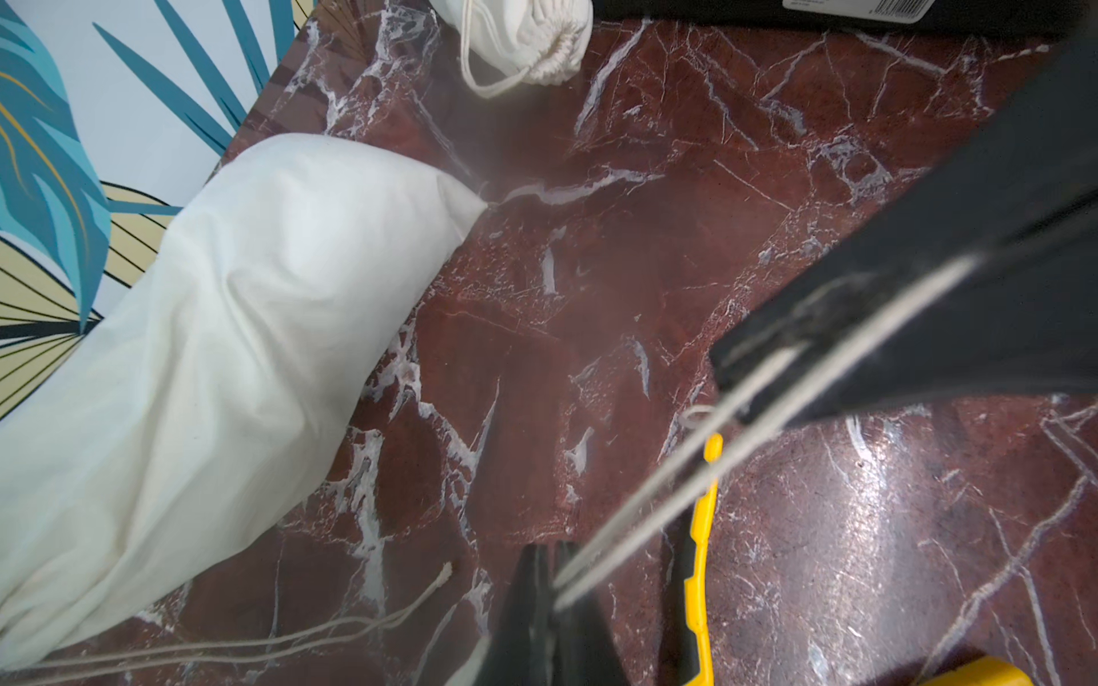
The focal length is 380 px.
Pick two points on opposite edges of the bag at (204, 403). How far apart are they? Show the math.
Actual size ≈ 13.0 cm
Edge pixels: (105, 319), (310, 493)
Apparent size = √((310 - 105)² + (493 - 319)²) = 269 px
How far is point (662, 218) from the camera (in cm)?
25.9
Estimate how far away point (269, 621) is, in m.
0.232
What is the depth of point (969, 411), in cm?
19.7
